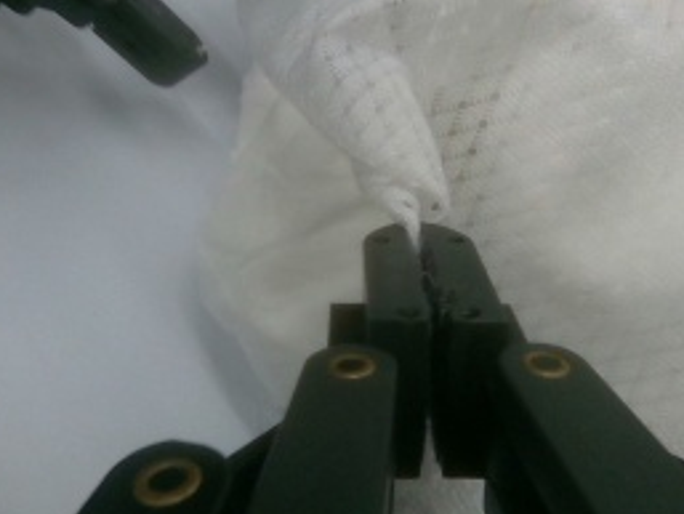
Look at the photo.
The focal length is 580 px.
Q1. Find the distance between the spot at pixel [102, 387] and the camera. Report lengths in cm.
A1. ~21.3 cm

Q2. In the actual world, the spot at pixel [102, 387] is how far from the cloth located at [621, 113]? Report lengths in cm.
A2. ~19.0 cm

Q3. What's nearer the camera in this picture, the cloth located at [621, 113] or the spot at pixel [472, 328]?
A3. the spot at pixel [472, 328]

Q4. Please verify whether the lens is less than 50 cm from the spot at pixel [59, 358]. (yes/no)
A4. yes

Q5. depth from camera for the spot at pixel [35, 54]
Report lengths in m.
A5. ~0.268 m

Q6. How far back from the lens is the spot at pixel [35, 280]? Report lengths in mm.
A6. ~225 mm

